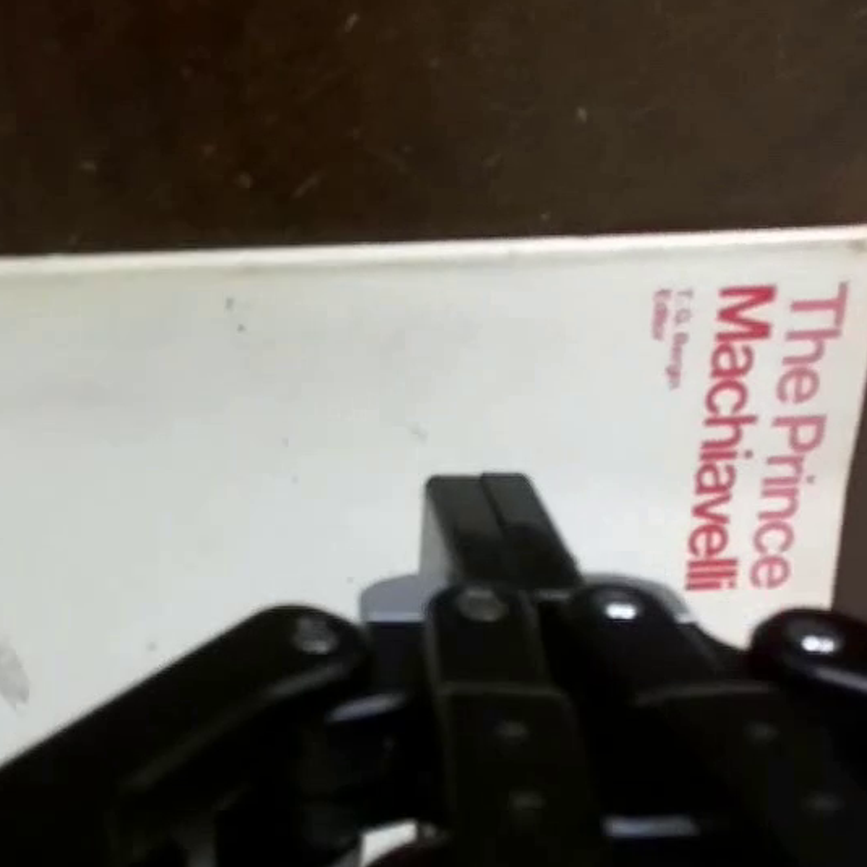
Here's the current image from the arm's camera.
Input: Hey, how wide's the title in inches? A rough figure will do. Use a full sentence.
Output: In reality, the title is 1 inch wide.
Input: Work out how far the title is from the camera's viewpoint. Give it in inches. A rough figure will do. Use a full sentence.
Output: The depth of the title is 8 inches.
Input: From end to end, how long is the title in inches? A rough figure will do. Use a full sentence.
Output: The physical length of the title comes to roughly 2 inches.
